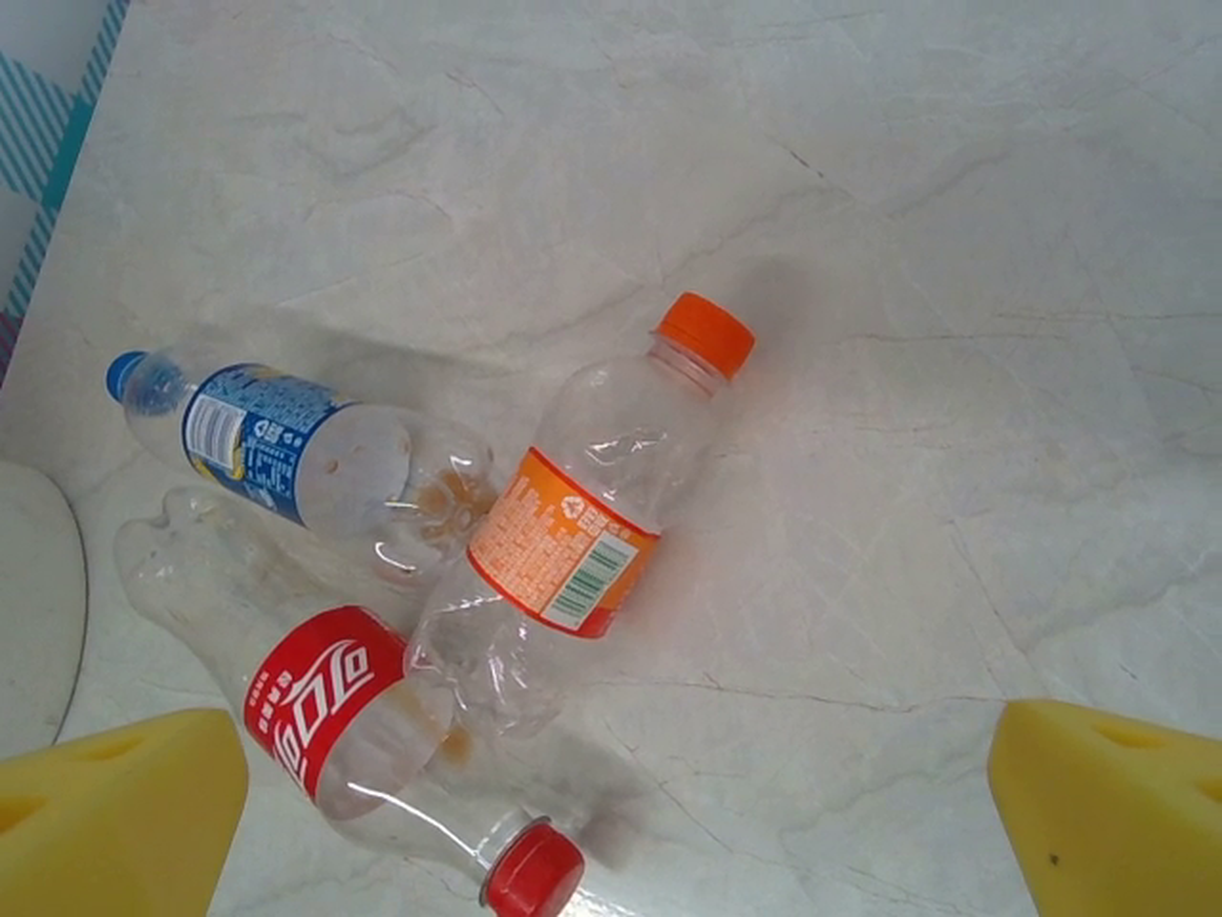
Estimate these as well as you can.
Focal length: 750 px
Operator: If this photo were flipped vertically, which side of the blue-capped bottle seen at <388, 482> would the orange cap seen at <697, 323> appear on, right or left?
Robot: right
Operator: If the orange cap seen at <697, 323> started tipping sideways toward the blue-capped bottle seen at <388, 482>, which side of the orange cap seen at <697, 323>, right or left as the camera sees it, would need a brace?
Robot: left
